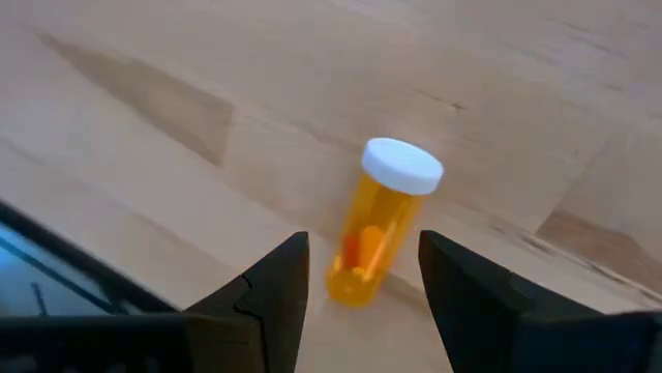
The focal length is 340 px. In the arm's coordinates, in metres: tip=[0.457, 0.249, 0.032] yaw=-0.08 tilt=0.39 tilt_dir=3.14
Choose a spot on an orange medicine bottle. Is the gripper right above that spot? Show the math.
Orange medicine bottle: at (378, 225)
Spot straight below the gripper: (383, 221)
Error right in the picture ≈ -0.002 m
Error up in the picture ≈ -0.002 m
Picture right, in the arm's axes = (cos(yaw), sin(yaw)) = (cos(-0.08), sin(-0.08)) = (0.997, -0.080)
Picture up, in the arm's axes = (-sin(yaw), cos(yaw)) = (0.080, 0.997)
Move = error right × picture right + error up × picture up = -0.002 × (0.997, -0.080) + (-0.002) × (0.080, 0.997) = (-0.002, -0.002) m
Goal = tip + move = (0.457, 0.249) + (-0.002, -0.002) = (0.455, 0.247) m
Distance to move = √((-0.002)² + (-0.002)²) = 0.003 m
Lined up (within 0.02 m)? 0.003 < 0.02, so yes
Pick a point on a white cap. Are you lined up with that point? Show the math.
White cap: at (402, 165)
Spot straight below the gripper: (383, 221)
Error right in the picture ≈ 0.006 m
Error up in the picture ≈ 0.024 m
Picture right, in the arm's axes = (cos(yaw), sin(yaw)) = (cos(-0.08), sin(-0.08)) = (0.997, -0.080)
Picture up, in the arm's axes = (-sin(yaw), cos(yaw)) = (0.080, 0.997)
Move = error right × picture right + error up × picture up = 0.006 × (0.997, -0.080) + 0.024 × (0.080, 0.997) = (0.008, 0.023) m
Goal = tip + move = (0.457, 0.249) + (0.008, 0.023) = (0.465, 0.272) m
Distance to move = √(0.008² + 0.023²) = 0.024 m
Lined up (within 0.02 m)? 0.024 ≥ 0.02, so no
